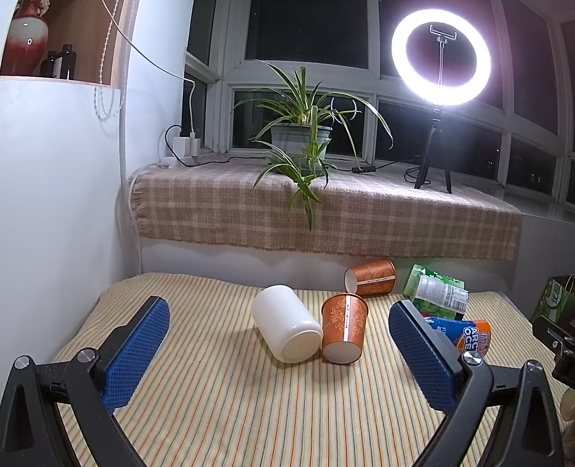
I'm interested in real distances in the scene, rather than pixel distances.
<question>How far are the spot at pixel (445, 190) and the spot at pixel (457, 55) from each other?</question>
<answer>352 millimetres</answer>
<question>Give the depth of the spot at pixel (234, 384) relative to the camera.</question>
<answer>282 millimetres</answer>
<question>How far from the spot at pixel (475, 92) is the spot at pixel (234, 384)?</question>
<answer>740 millimetres</answer>
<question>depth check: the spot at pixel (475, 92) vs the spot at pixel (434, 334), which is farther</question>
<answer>the spot at pixel (475, 92)</answer>
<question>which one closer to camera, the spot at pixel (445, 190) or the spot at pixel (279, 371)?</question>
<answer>the spot at pixel (279, 371)</answer>
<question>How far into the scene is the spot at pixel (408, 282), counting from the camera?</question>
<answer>468 millimetres</answer>
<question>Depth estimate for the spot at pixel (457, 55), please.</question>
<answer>433 millimetres</answer>
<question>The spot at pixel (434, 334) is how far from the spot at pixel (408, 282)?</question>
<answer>435 millimetres</answer>
